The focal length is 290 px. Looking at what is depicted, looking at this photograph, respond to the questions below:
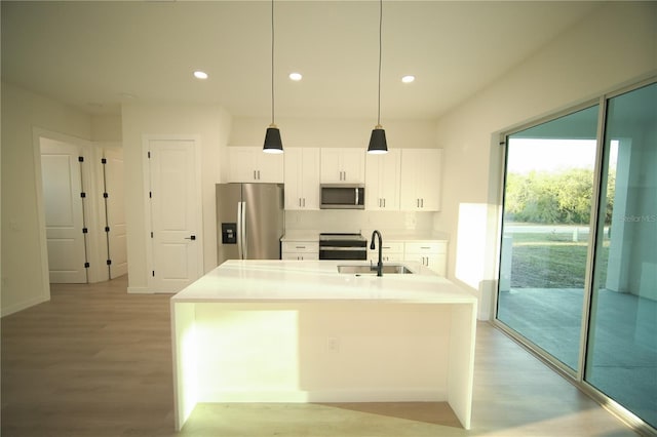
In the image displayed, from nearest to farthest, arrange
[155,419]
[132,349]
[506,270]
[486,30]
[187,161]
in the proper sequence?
[155,419], [486,30], [132,349], [506,270], [187,161]

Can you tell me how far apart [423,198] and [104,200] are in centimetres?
544

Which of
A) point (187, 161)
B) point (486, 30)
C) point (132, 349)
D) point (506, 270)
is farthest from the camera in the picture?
point (187, 161)

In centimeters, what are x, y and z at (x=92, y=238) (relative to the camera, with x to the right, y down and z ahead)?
(-396, 34, 480)

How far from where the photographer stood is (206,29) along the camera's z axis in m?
2.30

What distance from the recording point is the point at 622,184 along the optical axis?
1980 mm

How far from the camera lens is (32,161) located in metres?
3.76

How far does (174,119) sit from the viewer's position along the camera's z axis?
4.12 metres

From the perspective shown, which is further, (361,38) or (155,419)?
(361,38)

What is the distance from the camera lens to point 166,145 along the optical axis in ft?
13.6

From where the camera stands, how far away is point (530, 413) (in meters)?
1.94

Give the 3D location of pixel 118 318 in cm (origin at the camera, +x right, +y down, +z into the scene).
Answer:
(-251, 120, 342)

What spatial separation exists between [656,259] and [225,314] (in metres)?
2.83

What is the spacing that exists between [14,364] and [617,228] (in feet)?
16.1

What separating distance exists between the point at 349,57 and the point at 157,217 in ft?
11.4

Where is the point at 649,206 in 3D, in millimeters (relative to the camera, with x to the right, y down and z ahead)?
(2041, -75, 1815)

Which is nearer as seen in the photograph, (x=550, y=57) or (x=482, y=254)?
(x=550, y=57)

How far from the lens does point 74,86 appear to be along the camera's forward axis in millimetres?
3488

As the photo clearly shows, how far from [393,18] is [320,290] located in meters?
2.07

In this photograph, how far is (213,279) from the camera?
2.03 metres

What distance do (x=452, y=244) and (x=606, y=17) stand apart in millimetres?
2895

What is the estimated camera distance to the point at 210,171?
13.8 feet

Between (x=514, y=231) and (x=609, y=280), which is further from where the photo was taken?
(x=514, y=231)
